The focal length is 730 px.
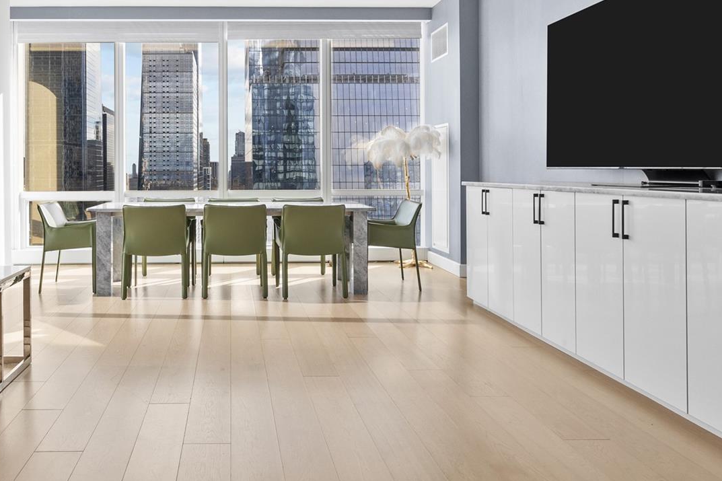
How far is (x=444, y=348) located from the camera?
14.7ft

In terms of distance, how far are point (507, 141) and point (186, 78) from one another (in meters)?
3.56

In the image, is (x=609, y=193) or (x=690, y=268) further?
(x=609, y=193)

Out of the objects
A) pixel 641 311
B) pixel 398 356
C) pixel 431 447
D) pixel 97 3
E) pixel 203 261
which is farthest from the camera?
pixel 97 3

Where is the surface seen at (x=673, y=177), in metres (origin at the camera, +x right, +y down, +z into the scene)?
(1.52, -0.33, 3.92)

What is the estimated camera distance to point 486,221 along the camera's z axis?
5407 mm

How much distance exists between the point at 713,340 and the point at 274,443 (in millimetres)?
1693

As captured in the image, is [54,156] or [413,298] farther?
[54,156]

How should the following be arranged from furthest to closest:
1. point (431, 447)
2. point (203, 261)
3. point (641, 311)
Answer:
point (203, 261) > point (641, 311) > point (431, 447)

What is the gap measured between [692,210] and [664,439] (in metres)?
0.89

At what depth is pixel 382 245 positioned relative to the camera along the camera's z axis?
255 inches

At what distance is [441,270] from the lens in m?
7.75

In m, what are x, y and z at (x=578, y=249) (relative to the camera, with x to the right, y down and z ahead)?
(1.11, 0.03, 4.11)

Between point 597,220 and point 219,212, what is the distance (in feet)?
9.45

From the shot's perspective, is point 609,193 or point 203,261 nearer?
point 609,193

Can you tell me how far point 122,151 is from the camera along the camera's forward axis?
7.75 metres

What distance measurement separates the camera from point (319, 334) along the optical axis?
4723 mm

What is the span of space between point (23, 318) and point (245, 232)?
7.10ft

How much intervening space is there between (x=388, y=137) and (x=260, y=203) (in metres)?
2.05

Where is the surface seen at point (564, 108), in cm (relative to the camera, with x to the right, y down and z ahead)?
(128, -86, 489)

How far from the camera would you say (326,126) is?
26.7 ft

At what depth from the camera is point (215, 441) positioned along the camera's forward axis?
9.26ft

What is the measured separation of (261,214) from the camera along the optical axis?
18.8ft
